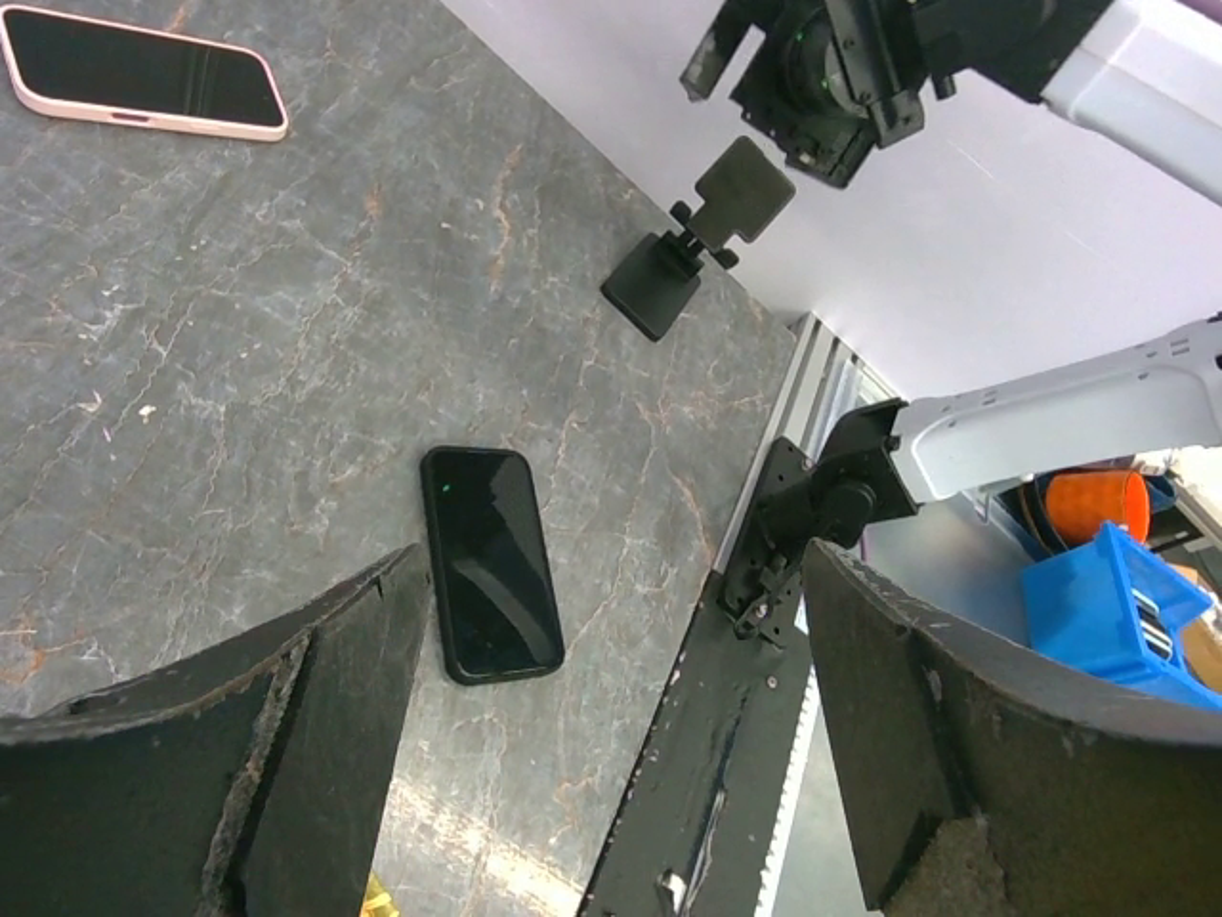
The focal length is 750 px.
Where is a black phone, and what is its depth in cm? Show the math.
Pixel: (493, 558)
Endpoints: (474, 447), (508, 681)
Apparent size = sqrt((508 - 474)**2 + (681 - 447)**2) = 236 px
Physical size ~ 15.2 cm
Depth = focal length * physical size / apparent size = 750 * 15.2 / 236 = 48.3 cm
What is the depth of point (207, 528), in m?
0.389
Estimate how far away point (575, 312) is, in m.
0.622
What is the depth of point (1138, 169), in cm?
63.3
